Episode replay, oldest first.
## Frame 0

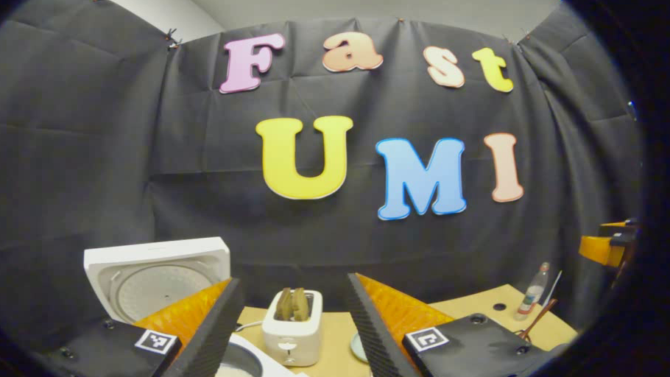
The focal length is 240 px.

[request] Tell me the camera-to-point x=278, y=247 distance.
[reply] The camera is 821 mm from point x=278, y=247.
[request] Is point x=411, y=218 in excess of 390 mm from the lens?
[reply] Yes
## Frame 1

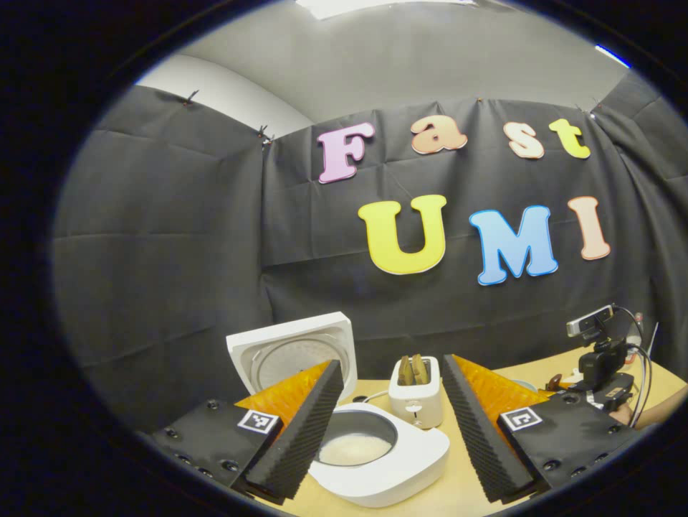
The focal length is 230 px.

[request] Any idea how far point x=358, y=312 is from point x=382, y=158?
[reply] About 775 mm.
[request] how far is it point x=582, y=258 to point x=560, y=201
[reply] I get 295 mm.
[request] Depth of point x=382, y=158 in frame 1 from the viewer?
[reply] Estimated at 938 mm.
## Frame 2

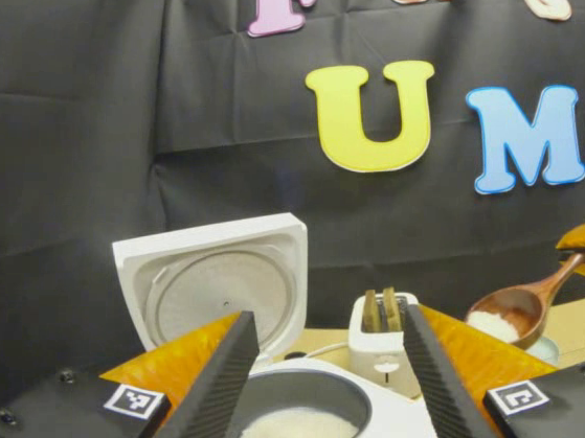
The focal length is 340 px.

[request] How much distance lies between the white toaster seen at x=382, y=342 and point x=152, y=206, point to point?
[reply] Best guess: 783 mm.
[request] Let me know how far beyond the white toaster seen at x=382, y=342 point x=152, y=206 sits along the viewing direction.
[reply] Point x=152, y=206 is farther by 443 mm.
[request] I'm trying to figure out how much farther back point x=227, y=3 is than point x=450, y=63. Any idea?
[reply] Approximately 149 mm.
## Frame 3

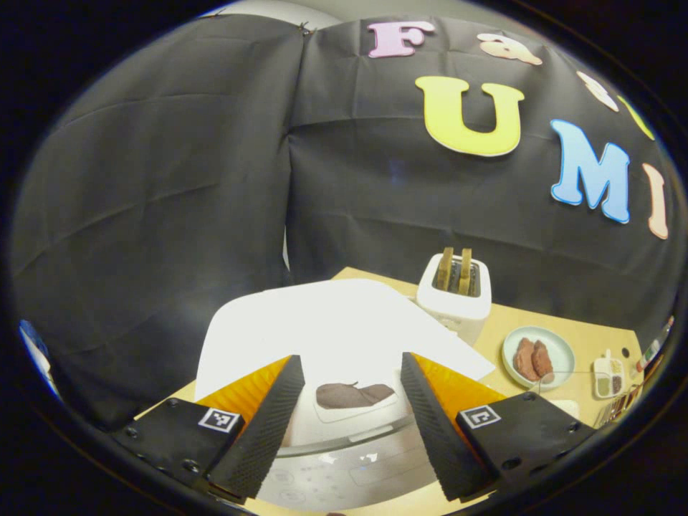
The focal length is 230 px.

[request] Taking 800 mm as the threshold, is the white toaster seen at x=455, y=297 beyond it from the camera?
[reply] No
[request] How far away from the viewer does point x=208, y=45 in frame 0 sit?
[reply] The depth is 855 mm.
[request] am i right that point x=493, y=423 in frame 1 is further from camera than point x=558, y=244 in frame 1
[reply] No
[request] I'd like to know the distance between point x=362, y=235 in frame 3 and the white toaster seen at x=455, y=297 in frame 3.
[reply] The distance is about 504 mm.
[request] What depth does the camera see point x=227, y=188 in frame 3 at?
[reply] Maybe 670 mm.
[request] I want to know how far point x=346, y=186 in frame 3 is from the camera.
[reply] About 772 mm from the camera.
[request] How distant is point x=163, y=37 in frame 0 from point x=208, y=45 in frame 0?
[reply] 308 mm or so.
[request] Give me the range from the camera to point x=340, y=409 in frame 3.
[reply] Somewhere near 118 mm.
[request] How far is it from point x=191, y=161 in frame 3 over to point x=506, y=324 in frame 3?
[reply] Roughly 1091 mm in a straight line.
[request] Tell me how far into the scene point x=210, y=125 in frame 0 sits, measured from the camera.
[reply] It's about 835 mm away.
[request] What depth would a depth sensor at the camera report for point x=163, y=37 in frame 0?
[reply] Around 751 mm.
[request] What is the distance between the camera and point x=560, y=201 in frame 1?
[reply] Roughly 604 mm.
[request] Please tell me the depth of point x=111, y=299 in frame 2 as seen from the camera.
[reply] 807 mm or so.
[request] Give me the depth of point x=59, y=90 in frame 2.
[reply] Point x=59, y=90 in frame 2 sits about 657 mm away.
